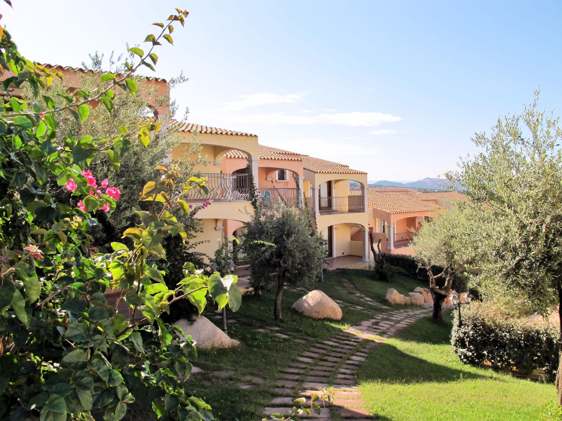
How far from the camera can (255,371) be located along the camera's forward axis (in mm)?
7730

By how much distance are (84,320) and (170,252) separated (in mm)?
7041

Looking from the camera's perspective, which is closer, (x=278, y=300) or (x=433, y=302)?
(x=278, y=300)

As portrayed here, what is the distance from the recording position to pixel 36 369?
155 centimetres

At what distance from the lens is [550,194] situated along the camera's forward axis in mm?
6391

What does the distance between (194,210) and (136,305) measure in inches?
289

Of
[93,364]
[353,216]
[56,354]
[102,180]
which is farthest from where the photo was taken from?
[353,216]

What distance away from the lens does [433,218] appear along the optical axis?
1722cm

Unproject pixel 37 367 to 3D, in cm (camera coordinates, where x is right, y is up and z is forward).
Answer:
(-95, -62, 156)

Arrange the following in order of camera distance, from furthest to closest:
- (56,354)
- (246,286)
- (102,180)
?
(246,286), (102,180), (56,354)

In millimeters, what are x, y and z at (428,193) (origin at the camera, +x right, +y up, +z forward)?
(14750, 1685, 39781)

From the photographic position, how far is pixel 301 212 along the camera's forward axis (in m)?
13.1

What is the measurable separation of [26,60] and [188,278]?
1.60 m

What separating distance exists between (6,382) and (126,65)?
178cm

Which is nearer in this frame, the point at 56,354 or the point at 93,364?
the point at 93,364

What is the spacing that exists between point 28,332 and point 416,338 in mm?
12270

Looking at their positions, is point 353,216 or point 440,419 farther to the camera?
point 353,216

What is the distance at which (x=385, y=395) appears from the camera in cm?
700

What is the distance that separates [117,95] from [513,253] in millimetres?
6660

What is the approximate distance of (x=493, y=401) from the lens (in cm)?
710

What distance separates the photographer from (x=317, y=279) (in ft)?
57.6

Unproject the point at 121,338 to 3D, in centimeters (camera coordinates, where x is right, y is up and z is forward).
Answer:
(-66, -53, 166)

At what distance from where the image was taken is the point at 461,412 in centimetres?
639
